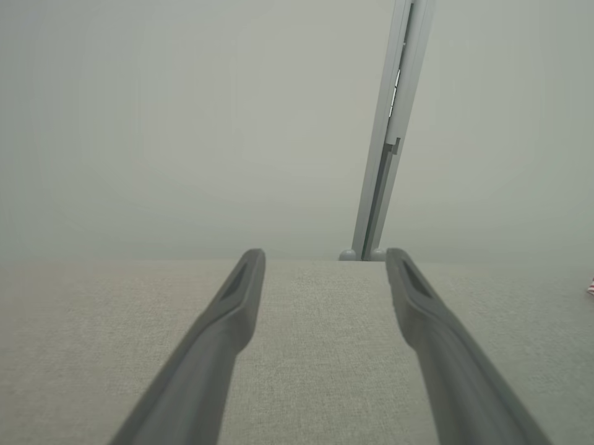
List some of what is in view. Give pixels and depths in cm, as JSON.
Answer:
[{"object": "pale metal post", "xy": [386, 136], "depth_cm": 61.3}]

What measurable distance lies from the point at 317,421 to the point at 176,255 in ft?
1.787

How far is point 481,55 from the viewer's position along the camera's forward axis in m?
0.558

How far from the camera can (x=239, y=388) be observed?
7.92 inches

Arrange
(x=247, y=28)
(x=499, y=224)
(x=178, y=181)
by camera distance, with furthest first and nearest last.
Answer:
(x=499, y=224) → (x=178, y=181) → (x=247, y=28)

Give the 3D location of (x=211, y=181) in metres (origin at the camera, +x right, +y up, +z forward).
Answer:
(-0.163, 0.079, 0.606)

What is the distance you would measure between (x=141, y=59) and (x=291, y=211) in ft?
1.193

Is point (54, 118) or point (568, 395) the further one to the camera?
point (54, 118)

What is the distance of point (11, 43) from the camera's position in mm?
499

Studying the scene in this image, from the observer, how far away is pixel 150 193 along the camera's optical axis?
60.5cm

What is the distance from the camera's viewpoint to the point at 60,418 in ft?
0.586

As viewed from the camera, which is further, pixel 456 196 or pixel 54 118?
pixel 456 196

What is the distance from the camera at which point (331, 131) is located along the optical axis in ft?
1.942

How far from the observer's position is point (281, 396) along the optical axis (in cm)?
19.6

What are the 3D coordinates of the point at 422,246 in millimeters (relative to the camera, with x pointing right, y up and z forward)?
(306, -59, 708)

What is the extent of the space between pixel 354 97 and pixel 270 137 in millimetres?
176

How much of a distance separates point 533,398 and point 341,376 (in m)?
0.147

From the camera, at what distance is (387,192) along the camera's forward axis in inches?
25.67
